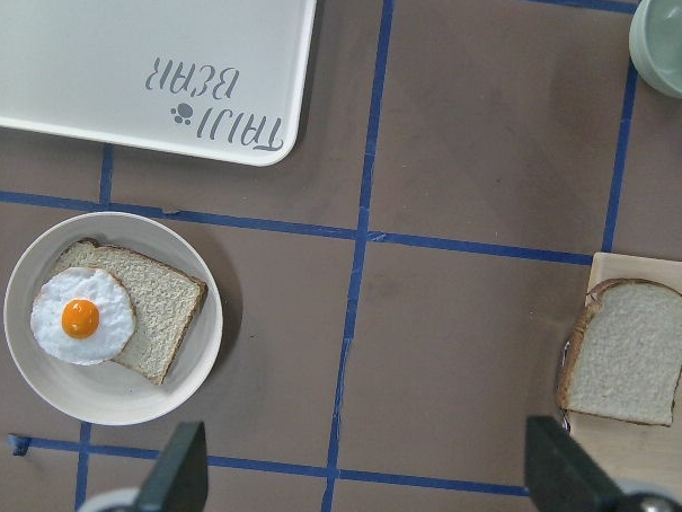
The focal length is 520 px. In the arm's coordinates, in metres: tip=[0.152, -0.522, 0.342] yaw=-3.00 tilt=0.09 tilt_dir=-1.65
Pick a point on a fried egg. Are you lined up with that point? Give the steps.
Fried egg: pixel (81, 314)
Where the gripper would land: (331, 292)
Offset right in the picture: about -0.227 m
Offset up in the picture: about -0.009 m
Picture right, in the arm's axes = (cos(yaw), sin(yaw)) = (cos(-3.00), sin(-3.00)) = (-0.990, -0.141)
Picture up, in the arm's axes = (-sin(yaw), cos(yaw)) = (0.141, -0.990)
Move = offset right * picture right + offset up * picture up = -0.227 * (-0.990, -0.141) + (-0.009) * (0.141, -0.990) = (0.223, 0.041) m
Goal = tip + move = (0.152, -0.522) + (0.223, 0.041) = (0.375, -0.481) m
Length of the move = sqrt(0.223^2 + 0.041^2) = 0.227 m
Lined up (within 0.02 m)? 0.227 >= 0.02, so no
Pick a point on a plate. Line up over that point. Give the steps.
Plate: pixel (107, 394)
Where the gripper would land: (331, 292)
Offset right in the picture: about -0.219 m
Offset up in the picture: about -0.093 m
Picture right, in the arm's axes = (cos(yaw), sin(yaw)) = (cos(-3.00), sin(-3.00)) = (-0.990, -0.141)
Picture up, in the arm's axes = (-sin(yaw), cos(yaw)) = (0.141, -0.990)
Move = offset right * picture right + offset up * picture up = -0.219 * (-0.990, -0.141) + (-0.093) * (0.141, -0.990) = (0.204, 0.123) m
Goal = tip + move = (0.152, -0.522) + (0.204, 0.123) = (0.356, -0.399) m
Length of the move = sqrt(0.204^2 + 0.123^2) = 0.238 m
Lined up already (within 0.02 m)? 0.238 >= 0.02, so no
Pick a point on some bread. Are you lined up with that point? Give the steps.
Bread: pixel (620, 373)
Where the gripper would land: (331, 292)
Offset right in the picture: about 0.277 m
Offset up in the picture: about -0.086 m
Picture right, in the arm's axes = (cos(yaw), sin(yaw)) = (cos(-3.00), sin(-3.00)) = (-0.990, -0.141)
Picture up, in the arm's axes = (-sin(yaw), cos(yaw)) = (0.141, -0.990)
Move = offset right * picture right + offset up * picture up = 0.277 * (-0.990, -0.141) + (-0.086) * (0.141, -0.990) = (-0.286, 0.046) m
Goal = tip + move = (0.152, -0.522) + (-0.286, 0.046) = (-0.134, -0.476) m
Length of the move = sqrt((-0.286)^2 + 0.046^2) = 0.290 m
Lined up (within 0.02 m)? 0.290 >= 0.02, so no
